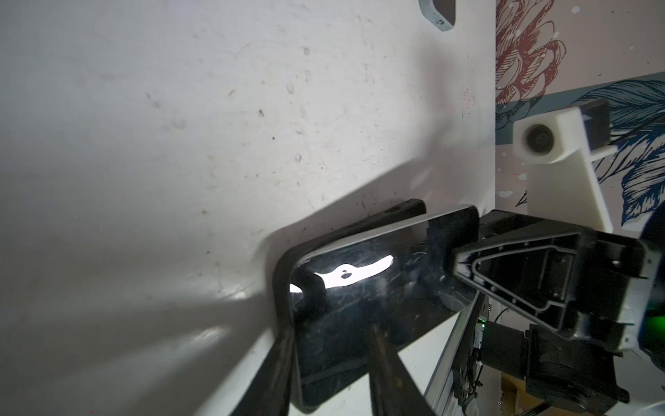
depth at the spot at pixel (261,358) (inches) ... 4.0
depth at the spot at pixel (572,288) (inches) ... 5.8
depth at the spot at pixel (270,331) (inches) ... 4.1
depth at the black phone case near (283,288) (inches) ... 3.8
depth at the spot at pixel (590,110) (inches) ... 5.9
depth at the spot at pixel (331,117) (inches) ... 4.8
